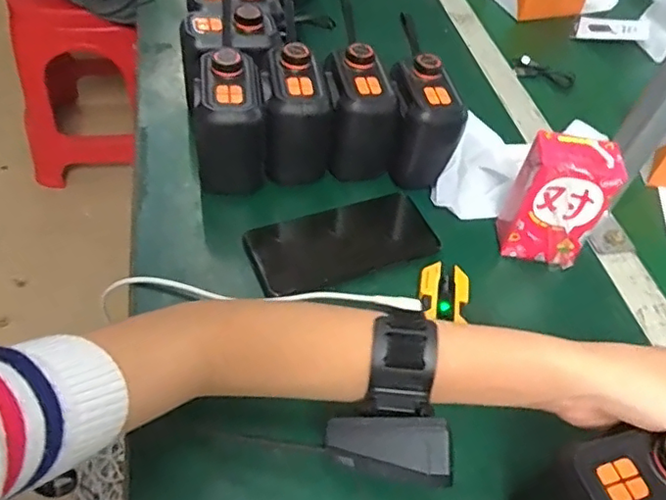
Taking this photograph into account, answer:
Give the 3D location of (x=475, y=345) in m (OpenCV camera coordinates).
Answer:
(0.078, 0.052, 0.313)

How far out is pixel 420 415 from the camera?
1.028ft

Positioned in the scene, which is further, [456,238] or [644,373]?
[456,238]

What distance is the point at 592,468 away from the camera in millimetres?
289

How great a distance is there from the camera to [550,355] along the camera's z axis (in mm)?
305

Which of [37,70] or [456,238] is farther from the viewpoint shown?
[37,70]

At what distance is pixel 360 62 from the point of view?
1.633 ft

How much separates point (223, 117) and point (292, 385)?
0.727 ft

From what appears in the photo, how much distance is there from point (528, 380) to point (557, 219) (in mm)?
192

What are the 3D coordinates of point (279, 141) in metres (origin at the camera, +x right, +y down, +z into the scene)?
(-0.045, -0.091, 0.488)

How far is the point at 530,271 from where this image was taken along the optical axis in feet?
1.724

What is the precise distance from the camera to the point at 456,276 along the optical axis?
1.477ft

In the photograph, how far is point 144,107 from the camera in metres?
0.593

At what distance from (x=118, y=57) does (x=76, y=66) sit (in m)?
0.418

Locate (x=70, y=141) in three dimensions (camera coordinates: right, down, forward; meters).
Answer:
(-0.682, -0.281, 1.518)

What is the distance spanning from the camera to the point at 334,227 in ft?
1.937

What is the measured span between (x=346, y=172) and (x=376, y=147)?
3.7 centimetres

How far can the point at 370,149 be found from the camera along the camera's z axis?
514 millimetres

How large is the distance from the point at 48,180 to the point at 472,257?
1.374 m

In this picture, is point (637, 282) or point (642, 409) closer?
point (642, 409)

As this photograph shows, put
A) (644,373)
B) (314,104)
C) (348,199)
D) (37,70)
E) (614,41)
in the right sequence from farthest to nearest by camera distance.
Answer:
(37,70)
(614,41)
(348,199)
(314,104)
(644,373)

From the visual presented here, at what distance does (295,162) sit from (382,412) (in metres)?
0.262

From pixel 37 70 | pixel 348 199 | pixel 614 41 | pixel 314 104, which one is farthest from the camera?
pixel 37 70
